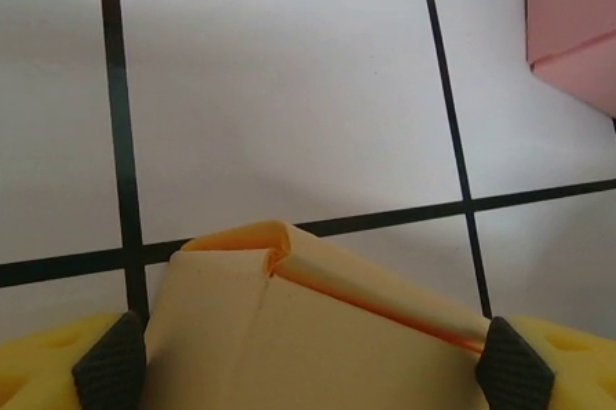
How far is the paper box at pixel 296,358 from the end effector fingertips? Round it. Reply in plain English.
From the fingertips, the distance to the paper box at pixel 296,358 comes to 2 cm.

